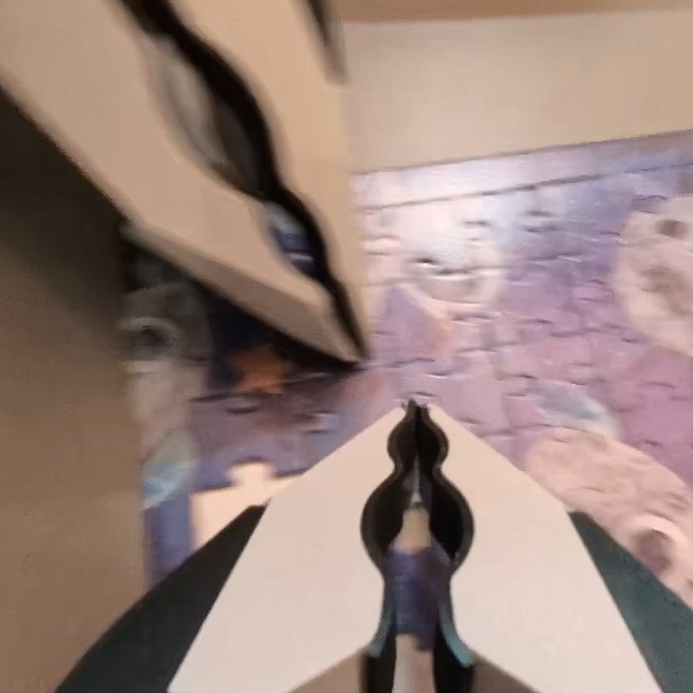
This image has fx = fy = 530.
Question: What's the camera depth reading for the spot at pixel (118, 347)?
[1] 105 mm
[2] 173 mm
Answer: 2

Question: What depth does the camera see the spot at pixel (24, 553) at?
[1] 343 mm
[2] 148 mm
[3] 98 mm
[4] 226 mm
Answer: 2

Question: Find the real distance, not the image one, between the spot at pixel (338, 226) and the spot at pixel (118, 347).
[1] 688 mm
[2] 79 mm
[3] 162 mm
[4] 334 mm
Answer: 2

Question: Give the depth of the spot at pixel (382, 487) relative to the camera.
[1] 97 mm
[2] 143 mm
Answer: 1

